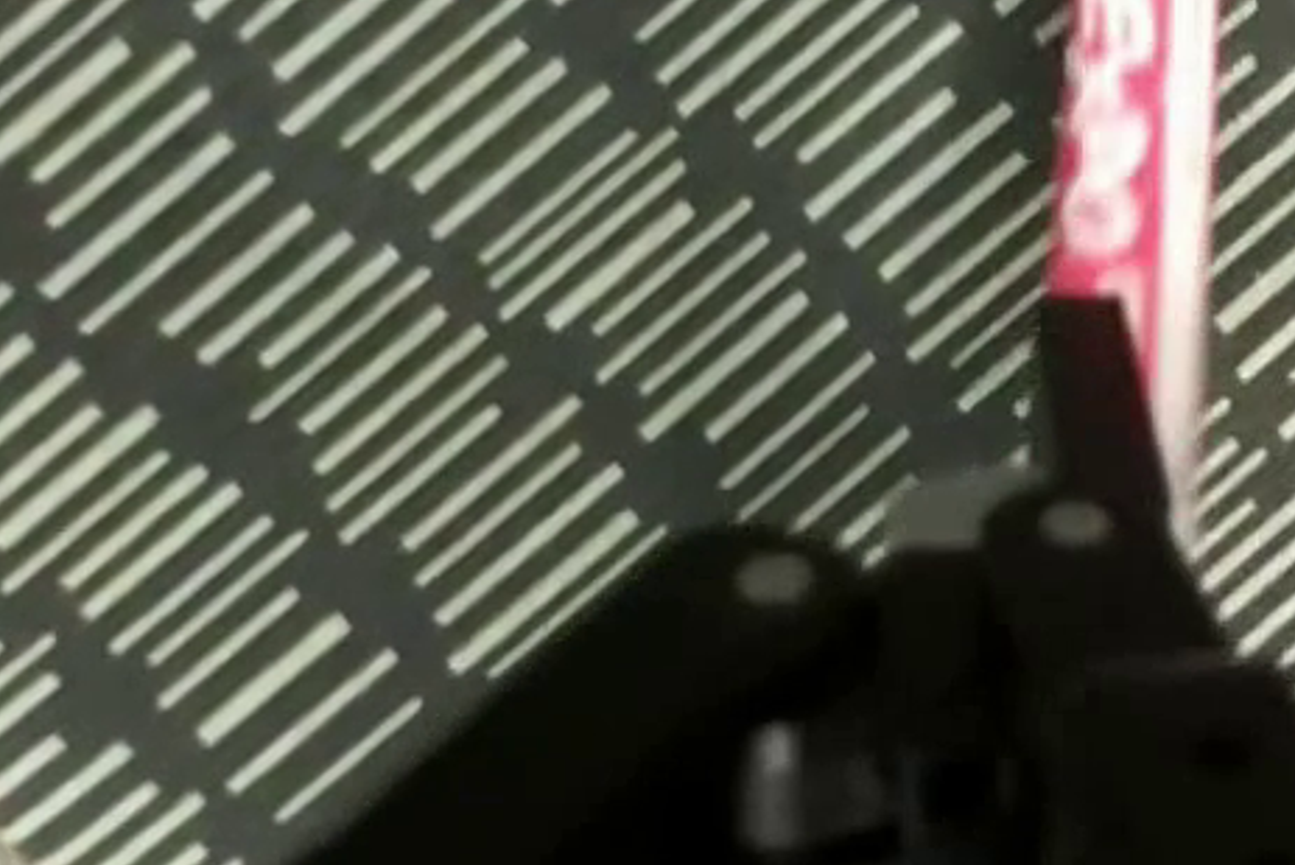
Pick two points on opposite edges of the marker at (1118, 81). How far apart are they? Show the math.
Physical span ≈ 1.6 cm
Opposite edges: (1067, 79), (1212, 85)
Apparent span = √((1212 − 1067)² + (85 − 79)²) = 145 px
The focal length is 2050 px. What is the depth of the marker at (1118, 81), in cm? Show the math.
Depth = focal length × physical span / apparent span = 2050 × 1.6 / 145 = 22.6 cm
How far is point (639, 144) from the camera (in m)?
0.257
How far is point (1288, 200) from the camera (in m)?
0.271
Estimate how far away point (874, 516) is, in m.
0.269
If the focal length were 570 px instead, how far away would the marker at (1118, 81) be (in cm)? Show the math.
Depth = focal length × physical span / apparent span = 570 × 1.6 / 145 = 6.3 cm
